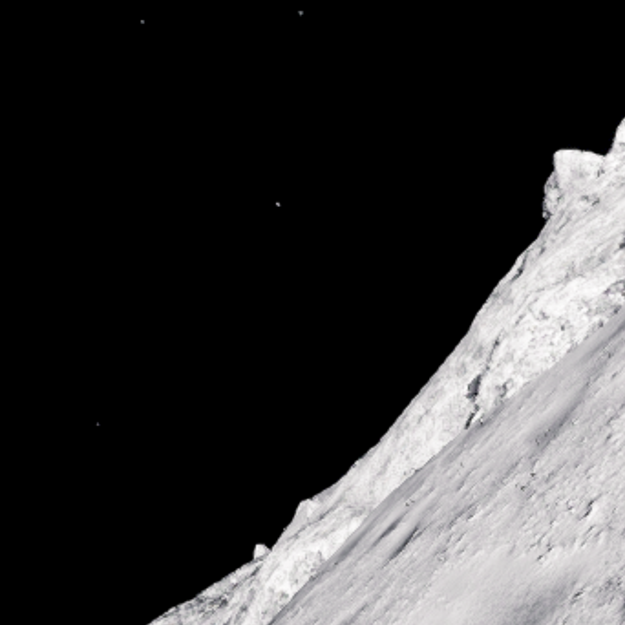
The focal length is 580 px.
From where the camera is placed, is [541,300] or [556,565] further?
[541,300]

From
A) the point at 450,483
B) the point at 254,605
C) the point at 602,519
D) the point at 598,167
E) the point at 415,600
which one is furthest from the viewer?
the point at 598,167

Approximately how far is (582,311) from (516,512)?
3.91m

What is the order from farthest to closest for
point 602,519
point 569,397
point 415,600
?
1. point 569,397
2. point 415,600
3. point 602,519

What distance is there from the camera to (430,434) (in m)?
9.43

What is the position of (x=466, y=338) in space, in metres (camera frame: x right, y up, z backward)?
(3.13, -0.54, -11.29)

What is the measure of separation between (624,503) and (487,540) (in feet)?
4.54

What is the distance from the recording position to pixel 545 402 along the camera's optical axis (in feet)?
19.9

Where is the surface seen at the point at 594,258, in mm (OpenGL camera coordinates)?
(4300, 815, -8360)

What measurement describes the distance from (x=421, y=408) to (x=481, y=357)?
5.65ft

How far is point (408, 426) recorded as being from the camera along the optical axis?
1060 cm

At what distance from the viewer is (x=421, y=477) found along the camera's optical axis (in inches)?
320

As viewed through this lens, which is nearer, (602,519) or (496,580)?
(602,519)

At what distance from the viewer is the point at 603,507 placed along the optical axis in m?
3.36

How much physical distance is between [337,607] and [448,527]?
1800mm

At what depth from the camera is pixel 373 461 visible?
1132cm

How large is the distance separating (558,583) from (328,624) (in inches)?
141

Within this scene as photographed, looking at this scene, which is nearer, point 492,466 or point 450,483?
point 492,466

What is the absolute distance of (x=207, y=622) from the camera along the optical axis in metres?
11.8

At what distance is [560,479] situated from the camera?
411cm

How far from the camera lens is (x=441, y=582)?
173 inches

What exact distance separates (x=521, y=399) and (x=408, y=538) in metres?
2.30

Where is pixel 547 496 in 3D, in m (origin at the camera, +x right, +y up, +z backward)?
(1.78, -1.39, -4.06)
